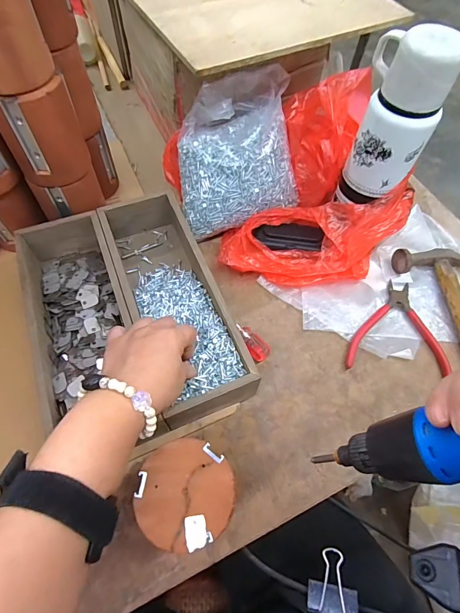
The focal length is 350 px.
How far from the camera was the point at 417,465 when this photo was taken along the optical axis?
0.176 metres

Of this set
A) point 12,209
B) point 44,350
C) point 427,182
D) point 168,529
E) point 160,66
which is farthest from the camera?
point 427,182

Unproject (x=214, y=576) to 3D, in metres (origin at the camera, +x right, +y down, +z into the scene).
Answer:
(-0.021, 0.362, 0.468)

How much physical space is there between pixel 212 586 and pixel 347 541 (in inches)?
7.67

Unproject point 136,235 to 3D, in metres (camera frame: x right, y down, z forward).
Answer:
(-0.132, -0.100, 0.493)

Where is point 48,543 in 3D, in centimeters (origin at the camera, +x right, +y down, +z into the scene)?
(-9.5, 12.4, 18.3)

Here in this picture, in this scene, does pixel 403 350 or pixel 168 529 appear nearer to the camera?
pixel 168 529

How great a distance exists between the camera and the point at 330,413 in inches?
15.80

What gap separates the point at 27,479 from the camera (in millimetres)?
202

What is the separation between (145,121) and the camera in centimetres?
65.5

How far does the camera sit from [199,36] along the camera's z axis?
0.395 metres

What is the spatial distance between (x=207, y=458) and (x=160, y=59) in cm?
49.3

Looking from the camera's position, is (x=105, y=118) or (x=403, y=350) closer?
(x=403, y=350)

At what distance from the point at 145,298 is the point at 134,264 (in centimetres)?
6.9

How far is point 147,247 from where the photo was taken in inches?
18.93

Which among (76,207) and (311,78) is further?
(311,78)

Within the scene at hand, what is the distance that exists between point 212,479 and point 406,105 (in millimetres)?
385

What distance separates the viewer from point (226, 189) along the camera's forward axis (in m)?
0.461

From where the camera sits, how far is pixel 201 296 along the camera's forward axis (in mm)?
408

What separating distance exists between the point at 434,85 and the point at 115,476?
1.367ft

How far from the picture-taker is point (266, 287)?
0.479 m

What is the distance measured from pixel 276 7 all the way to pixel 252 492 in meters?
0.579

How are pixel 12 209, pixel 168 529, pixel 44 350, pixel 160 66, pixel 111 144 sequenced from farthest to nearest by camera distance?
pixel 111 144
pixel 160 66
pixel 12 209
pixel 44 350
pixel 168 529
